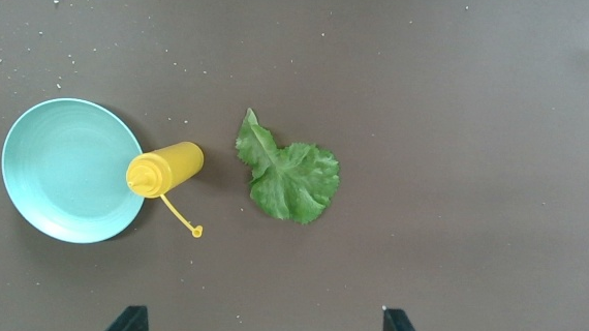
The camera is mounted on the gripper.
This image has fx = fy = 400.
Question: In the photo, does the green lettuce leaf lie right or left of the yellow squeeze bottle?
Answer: Right.

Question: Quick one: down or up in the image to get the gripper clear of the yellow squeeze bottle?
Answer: Down.

